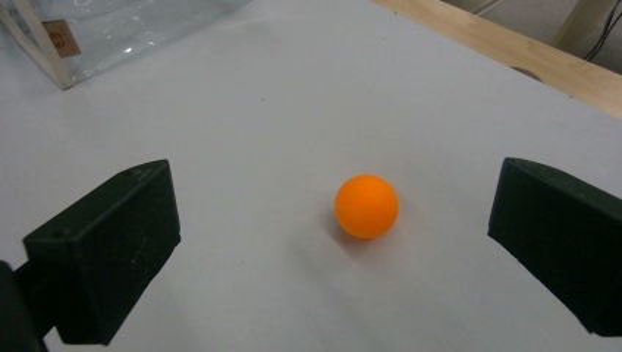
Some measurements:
**Question:** Between pixel x=603, y=269 and pixel x=489, y=207, what's the distance? (in cm)
**Answer:** 17.1 cm.

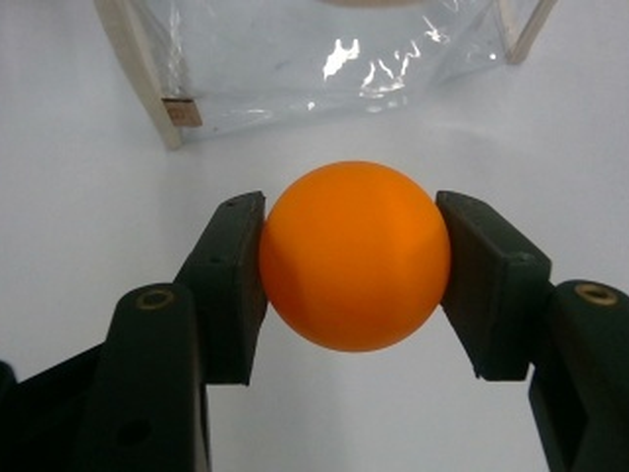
**Question:** Between pixel x=215, y=65 and pixel x=44, y=201, what's the distance? (in cm)
**Answer:** 15.0 cm.

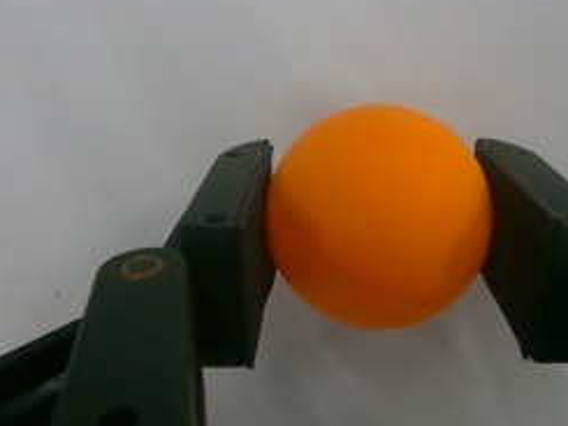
**Question:** Between pixel x=251, y=21 and pixel x=520, y=334, what's the distance? (in cm)
**Answer:** 8.9 cm.

